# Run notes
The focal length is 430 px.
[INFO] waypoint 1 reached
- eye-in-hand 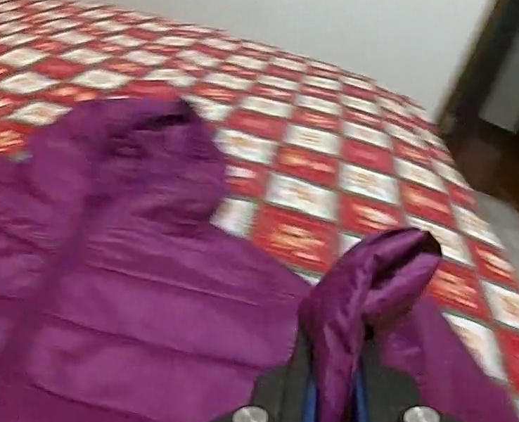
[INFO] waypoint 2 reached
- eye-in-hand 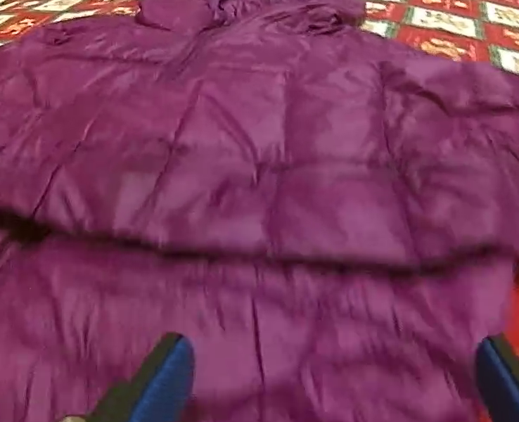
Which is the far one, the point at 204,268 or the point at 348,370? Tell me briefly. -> The point at 204,268, I'd say.
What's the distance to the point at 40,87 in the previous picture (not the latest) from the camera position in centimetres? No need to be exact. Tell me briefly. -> 64 cm or so.
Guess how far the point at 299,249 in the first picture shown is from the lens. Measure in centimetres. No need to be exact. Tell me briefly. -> 46 cm from the camera.
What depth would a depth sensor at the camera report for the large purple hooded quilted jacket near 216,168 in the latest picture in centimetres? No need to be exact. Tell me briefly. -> Somewhere near 22 cm.
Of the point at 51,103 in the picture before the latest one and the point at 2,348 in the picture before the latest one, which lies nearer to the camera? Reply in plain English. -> Closer: the point at 2,348 in the picture before the latest one
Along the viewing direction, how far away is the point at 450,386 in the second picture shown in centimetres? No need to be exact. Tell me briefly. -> Maybe 13 cm.
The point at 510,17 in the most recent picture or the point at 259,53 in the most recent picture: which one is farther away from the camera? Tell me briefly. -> The point at 510,17 in the most recent picture.
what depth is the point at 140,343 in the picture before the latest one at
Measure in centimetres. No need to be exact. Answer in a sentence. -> The depth is 29 cm.
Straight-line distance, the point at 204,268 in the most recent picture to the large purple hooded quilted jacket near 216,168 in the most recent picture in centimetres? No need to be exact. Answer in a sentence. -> It's about 6 cm.
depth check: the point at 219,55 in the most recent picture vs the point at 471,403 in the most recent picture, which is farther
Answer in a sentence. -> The point at 219,55 in the most recent picture is the more distant one.
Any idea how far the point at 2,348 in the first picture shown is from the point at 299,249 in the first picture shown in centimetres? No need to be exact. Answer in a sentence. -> It comes to 31 cm.
